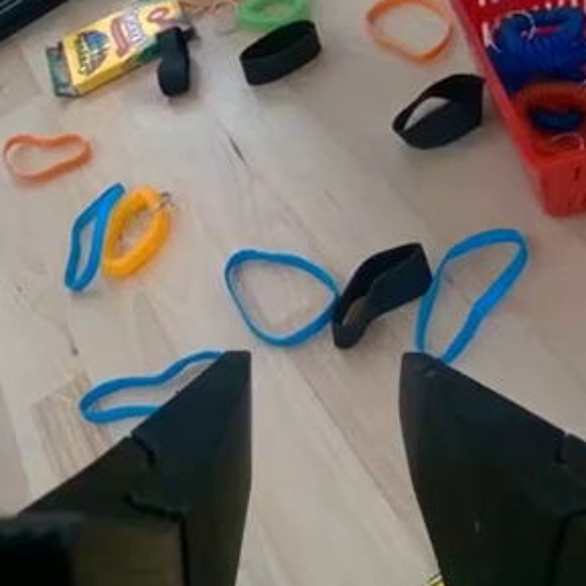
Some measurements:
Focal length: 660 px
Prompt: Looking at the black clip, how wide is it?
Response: 2.5 cm.

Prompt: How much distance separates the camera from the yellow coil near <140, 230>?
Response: 39.1 cm.

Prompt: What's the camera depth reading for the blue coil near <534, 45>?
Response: 33.6 cm.

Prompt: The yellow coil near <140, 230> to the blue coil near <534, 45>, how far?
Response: 23.7 cm.

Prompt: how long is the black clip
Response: 5.3 cm.

